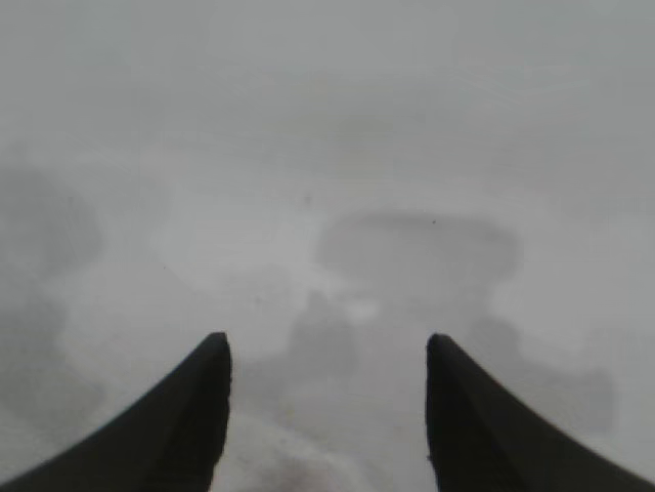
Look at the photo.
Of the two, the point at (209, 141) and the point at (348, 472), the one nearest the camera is the point at (348, 472).
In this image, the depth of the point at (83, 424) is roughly 23.9 centimetres.
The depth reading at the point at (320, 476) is 21.7 centimetres.
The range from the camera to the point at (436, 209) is 22.6 centimetres.
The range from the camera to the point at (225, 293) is 23.6 centimetres.
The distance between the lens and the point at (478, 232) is 22.1 centimetres.
